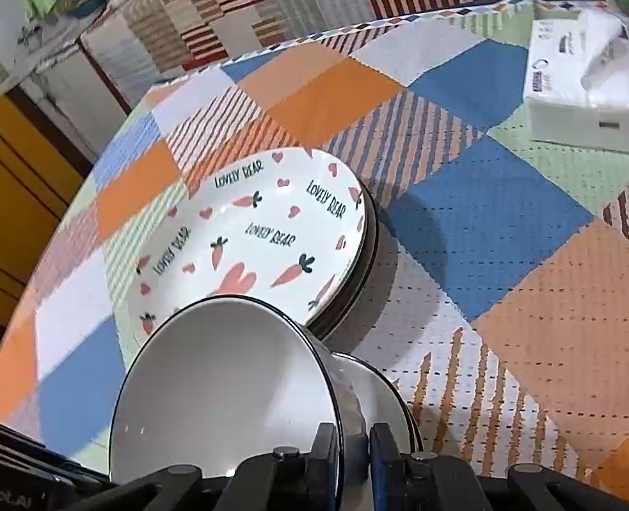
Is it pixel 224,137 or pixel 231,343 that's closer to the camera?
A. pixel 231,343
B. pixel 224,137
Answer: A
Checking: how far is pixel 68,430 from pixel 560,306?
A. 0.623 meters
B. 0.418 meters
C. 0.930 meters
Answer: B
What's the camera's distance to pixel 68,430?
A. 0.670 meters
B. 0.377 meters
Answer: B
